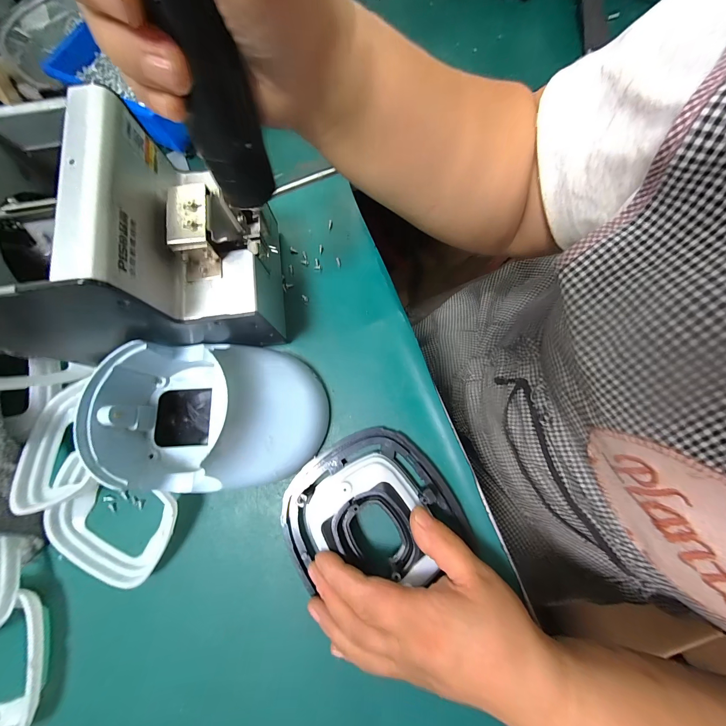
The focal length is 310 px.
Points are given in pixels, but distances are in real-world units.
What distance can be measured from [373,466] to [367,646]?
112 millimetres

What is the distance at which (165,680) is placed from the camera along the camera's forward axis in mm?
320

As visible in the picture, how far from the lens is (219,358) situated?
0.734 ft

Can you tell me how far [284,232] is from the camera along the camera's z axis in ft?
1.031

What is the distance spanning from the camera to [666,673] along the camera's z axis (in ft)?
0.655

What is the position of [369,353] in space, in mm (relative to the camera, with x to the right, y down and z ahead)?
(6, -9, 288)

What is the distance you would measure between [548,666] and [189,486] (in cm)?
25.7

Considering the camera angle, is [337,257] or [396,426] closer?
[396,426]

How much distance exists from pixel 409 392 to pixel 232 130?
217 millimetres

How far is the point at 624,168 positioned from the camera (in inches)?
7.48

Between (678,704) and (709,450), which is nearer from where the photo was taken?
(709,450)

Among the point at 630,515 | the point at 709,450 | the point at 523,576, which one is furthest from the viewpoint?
the point at 523,576

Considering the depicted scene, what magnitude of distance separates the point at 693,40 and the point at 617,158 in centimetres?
5.2

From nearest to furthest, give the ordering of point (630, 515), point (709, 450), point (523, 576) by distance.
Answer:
point (709, 450) → point (630, 515) → point (523, 576)

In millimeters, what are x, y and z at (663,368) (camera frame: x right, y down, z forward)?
(159, 3, 164)

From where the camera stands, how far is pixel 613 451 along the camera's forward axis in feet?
0.659

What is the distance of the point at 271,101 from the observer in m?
0.151

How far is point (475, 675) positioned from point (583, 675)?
0.066m

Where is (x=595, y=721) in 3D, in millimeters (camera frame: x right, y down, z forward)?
(131, 202, 175)

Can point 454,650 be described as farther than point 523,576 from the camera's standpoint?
No

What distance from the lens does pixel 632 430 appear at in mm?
182

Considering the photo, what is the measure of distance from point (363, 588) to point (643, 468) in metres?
0.188

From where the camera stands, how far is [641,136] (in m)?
0.177
